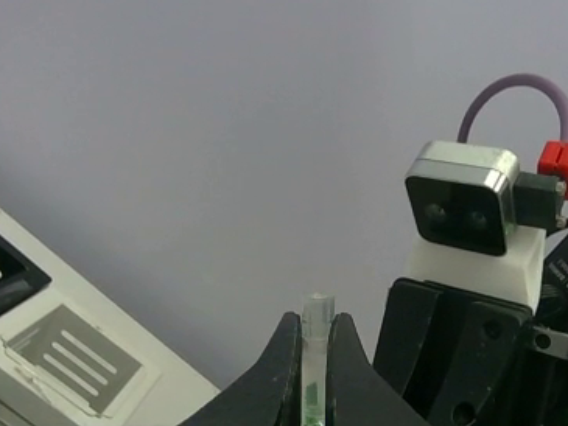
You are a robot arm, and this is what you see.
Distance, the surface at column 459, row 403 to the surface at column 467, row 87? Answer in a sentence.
It's about 0.509 m.
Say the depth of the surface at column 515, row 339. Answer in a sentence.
I'd say 0.213 m.
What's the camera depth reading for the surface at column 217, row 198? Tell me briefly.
0.740 m from the camera.
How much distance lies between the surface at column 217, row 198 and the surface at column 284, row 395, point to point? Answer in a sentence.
They're about 0.650 m apart.
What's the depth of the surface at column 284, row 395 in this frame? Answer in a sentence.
The camera is 0.096 m from the surface at column 284, row 395.
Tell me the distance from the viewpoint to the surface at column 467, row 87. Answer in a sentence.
It's 0.657 m away.
